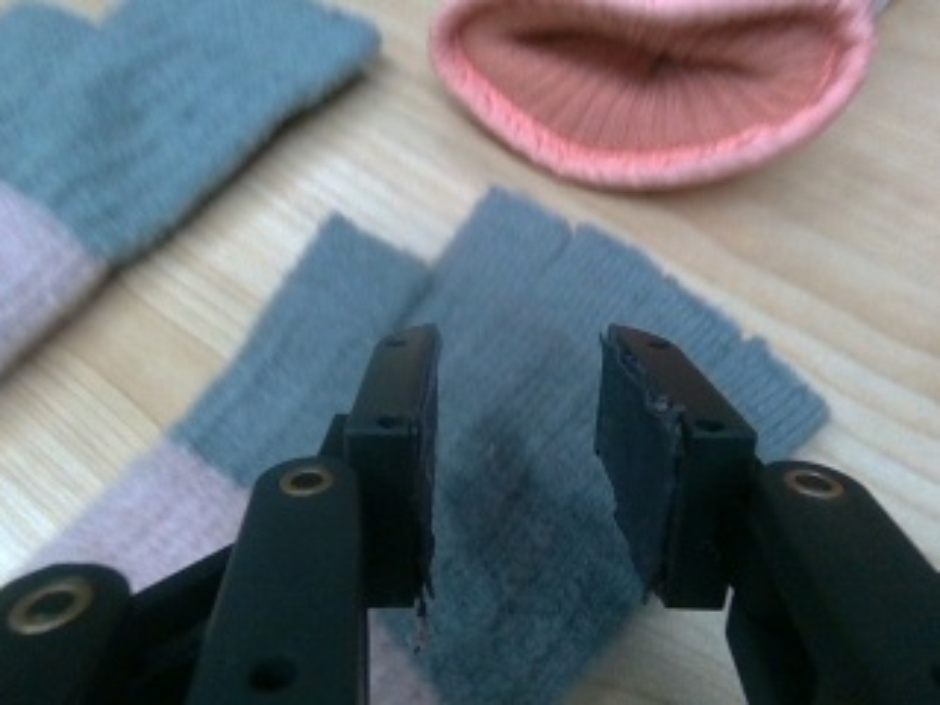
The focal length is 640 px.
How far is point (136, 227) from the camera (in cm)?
15.5
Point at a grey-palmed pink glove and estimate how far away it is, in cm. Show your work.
Position in the image: (659, 71)
Opposite edges: (453, 95), (853, 95)
Apparent size = 853 - 453 = 400 px
True size: about 9.5 cm
Distance = focal length * true size / apparent size = 640 * 9.5 / 400 = 15.2 cm
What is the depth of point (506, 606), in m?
0.102
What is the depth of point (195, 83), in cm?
17.7
